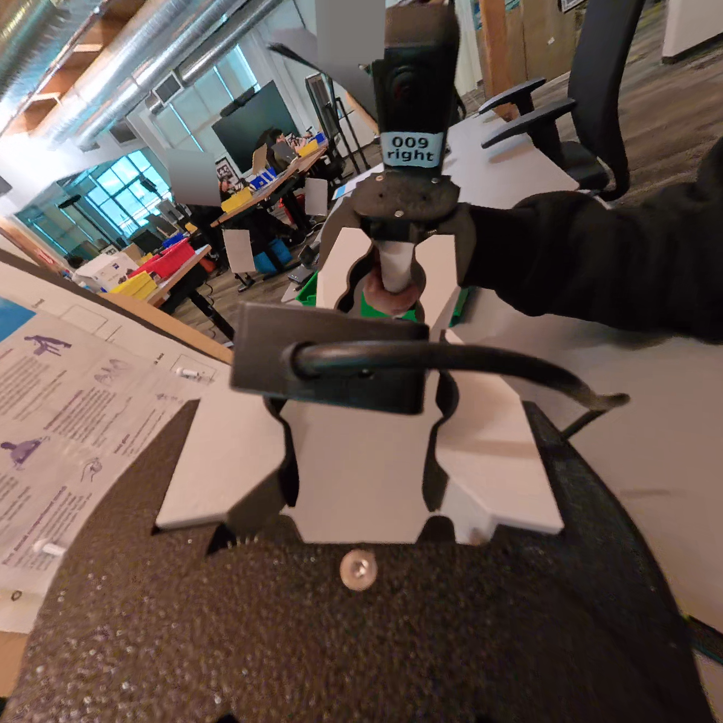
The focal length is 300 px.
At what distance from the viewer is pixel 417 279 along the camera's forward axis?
0.20 meters

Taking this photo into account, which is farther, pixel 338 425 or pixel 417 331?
pixel 338 425

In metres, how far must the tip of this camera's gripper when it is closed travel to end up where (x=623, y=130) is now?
3.29

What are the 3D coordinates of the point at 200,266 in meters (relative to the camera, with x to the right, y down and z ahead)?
(-1.108, -0.654, 2.087)

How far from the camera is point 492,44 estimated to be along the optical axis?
2.82 meters

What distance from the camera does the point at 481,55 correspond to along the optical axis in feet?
11.77

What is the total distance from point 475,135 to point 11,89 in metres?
4.91

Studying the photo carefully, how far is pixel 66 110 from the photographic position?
16.113 ft

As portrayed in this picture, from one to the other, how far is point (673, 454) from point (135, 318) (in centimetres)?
57.0

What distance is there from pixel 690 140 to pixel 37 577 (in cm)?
302.4

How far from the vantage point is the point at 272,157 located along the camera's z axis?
154.00 inches

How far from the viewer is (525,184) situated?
0.70 m

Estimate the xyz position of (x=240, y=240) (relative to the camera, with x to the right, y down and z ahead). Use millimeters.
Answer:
(-1308, -1312, 3278)

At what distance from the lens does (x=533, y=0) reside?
3578 millimetres

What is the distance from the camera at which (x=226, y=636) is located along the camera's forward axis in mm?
43

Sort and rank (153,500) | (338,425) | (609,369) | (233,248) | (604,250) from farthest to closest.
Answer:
1. (233,248)
2. (338,425)
3. (609,369)
4. (604,250)
5. (153,500)

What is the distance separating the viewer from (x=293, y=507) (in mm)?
372

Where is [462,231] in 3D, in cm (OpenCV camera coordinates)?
(6.5, -8.3, 19.5)

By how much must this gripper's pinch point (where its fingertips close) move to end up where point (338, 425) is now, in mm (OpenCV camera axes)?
(-33, 107, 287)

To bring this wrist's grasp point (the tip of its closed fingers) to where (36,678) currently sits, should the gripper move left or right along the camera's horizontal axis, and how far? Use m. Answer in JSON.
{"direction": "left", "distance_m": 0.045}

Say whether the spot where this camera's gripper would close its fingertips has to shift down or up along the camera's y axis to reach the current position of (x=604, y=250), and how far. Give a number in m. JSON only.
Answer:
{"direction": "up", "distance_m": 0.088}

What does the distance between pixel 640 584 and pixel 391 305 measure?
0.21 m

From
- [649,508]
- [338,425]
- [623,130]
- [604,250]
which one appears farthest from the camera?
[623,130]

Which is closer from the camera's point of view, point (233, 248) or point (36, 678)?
point (36, 678)

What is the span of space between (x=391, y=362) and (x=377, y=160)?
5.31 meters

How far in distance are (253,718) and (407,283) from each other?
22.8 centimetres

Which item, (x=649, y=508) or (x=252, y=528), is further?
(x=649, y=508)
